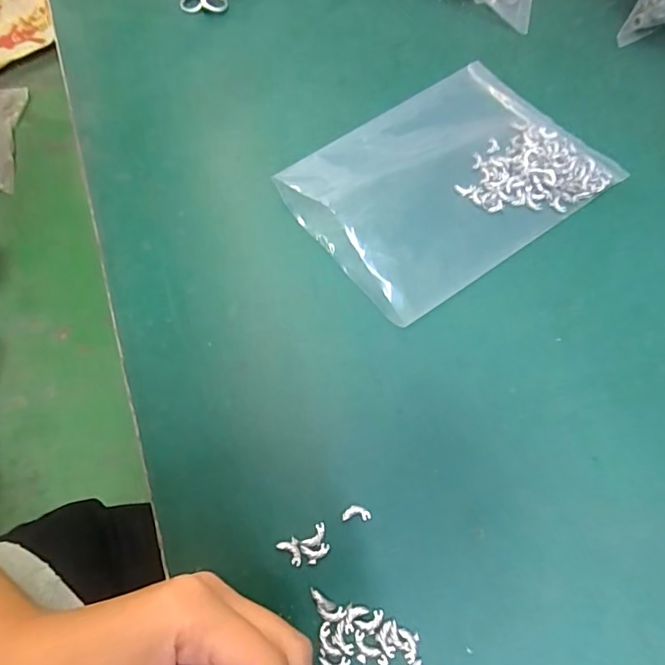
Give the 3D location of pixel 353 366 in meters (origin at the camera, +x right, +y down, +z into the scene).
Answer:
(0.013, 0.020, 0.281)

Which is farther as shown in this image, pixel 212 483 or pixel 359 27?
pixel 359 27

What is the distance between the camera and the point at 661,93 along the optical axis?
1.168 feet

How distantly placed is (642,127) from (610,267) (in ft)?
0.409

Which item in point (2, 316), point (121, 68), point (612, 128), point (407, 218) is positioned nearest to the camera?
point (407, 218)

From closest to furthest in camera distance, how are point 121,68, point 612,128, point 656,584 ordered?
1. point 656,584
2. point 612,128
3. point 121,68

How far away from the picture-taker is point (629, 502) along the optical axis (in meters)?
0.249

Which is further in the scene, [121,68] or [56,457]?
[56,457]

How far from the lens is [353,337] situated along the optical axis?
0.286 m

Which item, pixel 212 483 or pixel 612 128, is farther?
pixel 612 128

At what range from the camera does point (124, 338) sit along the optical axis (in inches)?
11.61

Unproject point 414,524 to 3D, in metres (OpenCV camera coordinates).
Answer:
(0.043, 0.100, 0.248)

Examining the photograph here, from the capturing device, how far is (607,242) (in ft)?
1.003

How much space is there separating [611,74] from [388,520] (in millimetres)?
367

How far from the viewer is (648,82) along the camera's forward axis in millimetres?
361

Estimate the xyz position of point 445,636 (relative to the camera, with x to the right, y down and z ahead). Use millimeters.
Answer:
(54, 145, 228)

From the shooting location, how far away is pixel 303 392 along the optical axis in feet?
0.914

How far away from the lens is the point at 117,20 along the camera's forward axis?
0.420 m

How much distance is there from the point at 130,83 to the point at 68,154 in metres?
1.131

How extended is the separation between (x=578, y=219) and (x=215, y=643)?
30.6cm

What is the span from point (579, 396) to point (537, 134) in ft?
0.617

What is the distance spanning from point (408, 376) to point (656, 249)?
0.603ft

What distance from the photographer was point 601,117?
348 mm
